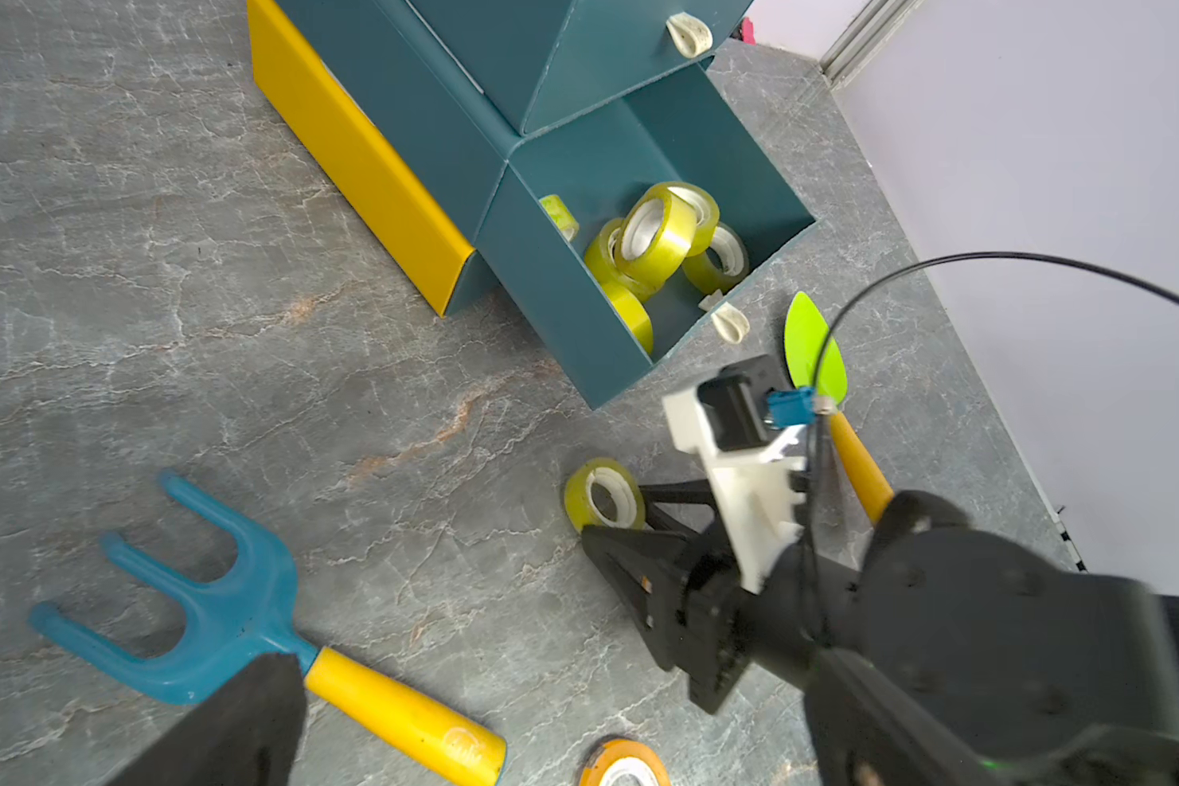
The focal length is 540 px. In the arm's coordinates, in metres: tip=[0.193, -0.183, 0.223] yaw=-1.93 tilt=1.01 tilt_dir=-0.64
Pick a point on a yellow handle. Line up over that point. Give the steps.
Yellow handle: at (405, 721)
Where the gripper would land: (378, 679)
Gap right in the image ~ 0.015 m
Gap up in the image ~ -0.016 m
Image right, in the arm's axes = (cos(yaw), sin(yaw)) = (cos(-1.93), sin(-1.93)) = (-0.352, -0.936)
Image up, in the arm's axes = (-sin(yaw), cos(yaw)) = (0.936, -0.352)
Move = gap right * image right + gap up * image up = 0.015 * (-0.352, -0.936) + (-0.016) * (0.936, -0.352) = (-0.020, -0.008) m
Target = tip + move = (0.193, -0.183) + (-0.020, -0.008) = (0.173, -0.191) m
Distance to move = sqrt((-0.020)**2 + (-0.008)**2) = 0.022 m
Lined up before moving (within 0.02 m)? 0.022 >= 0.02, so no
